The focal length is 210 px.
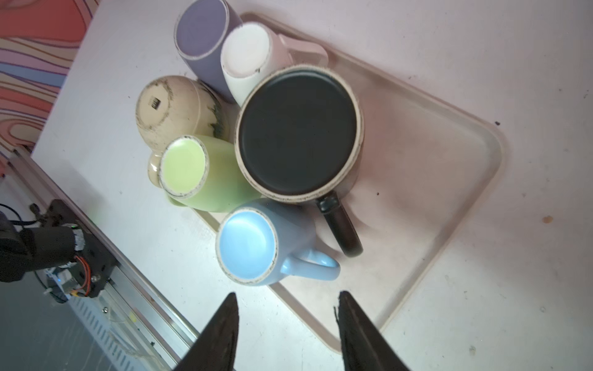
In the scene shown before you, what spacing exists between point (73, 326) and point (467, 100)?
0.664 m

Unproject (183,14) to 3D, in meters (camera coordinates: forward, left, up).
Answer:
(0.240, 0.116, 0.184)

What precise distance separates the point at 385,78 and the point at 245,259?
0.242 meters

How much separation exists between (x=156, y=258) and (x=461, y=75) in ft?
1.516

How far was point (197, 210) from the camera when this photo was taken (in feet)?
0.998

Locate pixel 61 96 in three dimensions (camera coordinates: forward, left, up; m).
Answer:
(0.445, 0.478, 0.177)

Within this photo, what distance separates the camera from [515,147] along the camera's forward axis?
20.7cm

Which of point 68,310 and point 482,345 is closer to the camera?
point 482,345

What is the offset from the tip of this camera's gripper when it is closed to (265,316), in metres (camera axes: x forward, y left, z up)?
(0.169, 0.023, -0.106)

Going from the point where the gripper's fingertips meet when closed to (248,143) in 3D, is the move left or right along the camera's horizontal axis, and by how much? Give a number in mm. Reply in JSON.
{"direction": "left", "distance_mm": 29}

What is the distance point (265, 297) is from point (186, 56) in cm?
28.6

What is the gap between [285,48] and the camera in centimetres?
19.7

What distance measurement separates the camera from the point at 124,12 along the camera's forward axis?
41.4 centimetres

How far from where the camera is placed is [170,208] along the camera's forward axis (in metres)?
0.326

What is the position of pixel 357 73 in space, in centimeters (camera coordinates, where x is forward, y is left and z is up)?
(25.8, -9.1, 13.0)

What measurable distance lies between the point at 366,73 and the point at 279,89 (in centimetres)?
14.8

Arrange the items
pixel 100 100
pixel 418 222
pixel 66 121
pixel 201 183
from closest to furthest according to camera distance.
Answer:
pixel 201 183
pixel 418 222
pixel 100 100
pixel 66 121

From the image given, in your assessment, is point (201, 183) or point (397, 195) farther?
point (397, 195)

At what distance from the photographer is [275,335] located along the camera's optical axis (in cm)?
25.7

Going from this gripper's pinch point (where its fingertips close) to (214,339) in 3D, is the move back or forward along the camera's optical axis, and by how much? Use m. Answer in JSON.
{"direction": "back", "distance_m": 0.028}

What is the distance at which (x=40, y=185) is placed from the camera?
43.1 cm

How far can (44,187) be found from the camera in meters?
0.427

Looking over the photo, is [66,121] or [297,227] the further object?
[66,121]

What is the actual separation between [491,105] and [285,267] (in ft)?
0.863

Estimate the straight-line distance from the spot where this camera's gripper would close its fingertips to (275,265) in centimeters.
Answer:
6.6

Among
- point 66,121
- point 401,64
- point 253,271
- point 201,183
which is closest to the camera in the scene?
point 253,271

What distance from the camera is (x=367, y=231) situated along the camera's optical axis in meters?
0.236
